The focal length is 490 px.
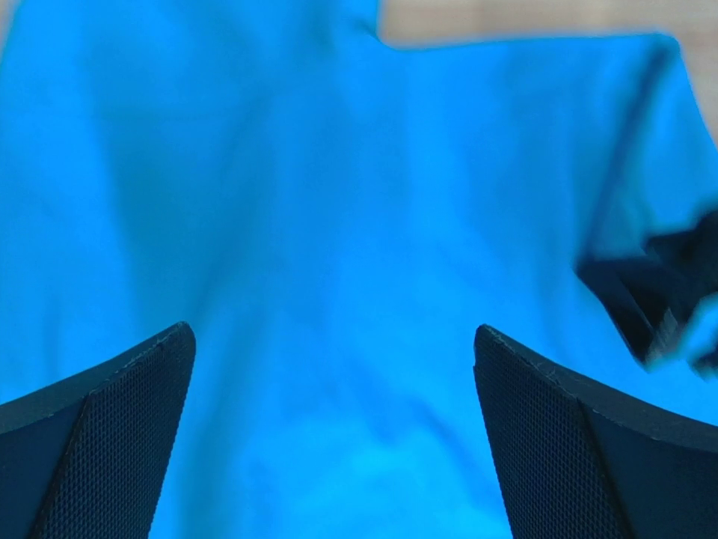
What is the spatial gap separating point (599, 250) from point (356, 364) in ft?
0.609

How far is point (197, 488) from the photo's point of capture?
258mm

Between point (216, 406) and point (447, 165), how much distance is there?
0.186 metres

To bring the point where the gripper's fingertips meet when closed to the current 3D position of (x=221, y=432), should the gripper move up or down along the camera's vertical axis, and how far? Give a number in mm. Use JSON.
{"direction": "down", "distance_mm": 68}

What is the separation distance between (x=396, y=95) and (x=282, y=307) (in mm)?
130

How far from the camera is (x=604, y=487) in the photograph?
79mm

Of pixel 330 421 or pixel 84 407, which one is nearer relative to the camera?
pixel 84 407

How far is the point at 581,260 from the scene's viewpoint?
0.331m

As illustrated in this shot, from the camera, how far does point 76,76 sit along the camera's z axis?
20.8 centimetres

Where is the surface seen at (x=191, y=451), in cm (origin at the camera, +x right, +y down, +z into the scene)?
(-9.0, 9.7, 25.4)

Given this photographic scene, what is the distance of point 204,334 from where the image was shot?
9.71 inches

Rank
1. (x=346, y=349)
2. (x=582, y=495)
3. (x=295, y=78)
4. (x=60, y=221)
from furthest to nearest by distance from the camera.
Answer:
1. (x=346, y=349)
2. (x=295, y=78)
3. (x=60, y=221)
4. (x=582, y=495)

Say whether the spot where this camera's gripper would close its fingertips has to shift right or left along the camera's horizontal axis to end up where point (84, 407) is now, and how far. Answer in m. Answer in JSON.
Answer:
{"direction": "left", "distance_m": 0.040}

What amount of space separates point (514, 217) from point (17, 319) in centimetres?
27.4

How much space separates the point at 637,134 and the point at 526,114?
92 mm

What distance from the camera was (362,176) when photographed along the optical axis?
26.5 cm

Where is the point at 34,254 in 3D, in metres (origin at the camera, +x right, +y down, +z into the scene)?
(-0.148, -0.007, 0.212)

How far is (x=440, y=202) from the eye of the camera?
28.5 cm

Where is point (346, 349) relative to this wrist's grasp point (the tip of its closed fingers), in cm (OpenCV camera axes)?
(0.1, 2.5, 12.9)

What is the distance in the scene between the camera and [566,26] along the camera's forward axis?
29.7 cm

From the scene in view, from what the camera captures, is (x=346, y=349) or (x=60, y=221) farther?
(x=346, y=349)

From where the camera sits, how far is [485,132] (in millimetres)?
288

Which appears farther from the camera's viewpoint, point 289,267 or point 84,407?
point 289,267

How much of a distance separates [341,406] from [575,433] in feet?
0.679

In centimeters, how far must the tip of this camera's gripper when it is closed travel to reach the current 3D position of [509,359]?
5.3

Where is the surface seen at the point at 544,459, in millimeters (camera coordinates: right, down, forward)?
(38, 39, 100)

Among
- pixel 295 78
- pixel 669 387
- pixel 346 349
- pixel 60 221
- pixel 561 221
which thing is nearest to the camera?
pixel 60 221
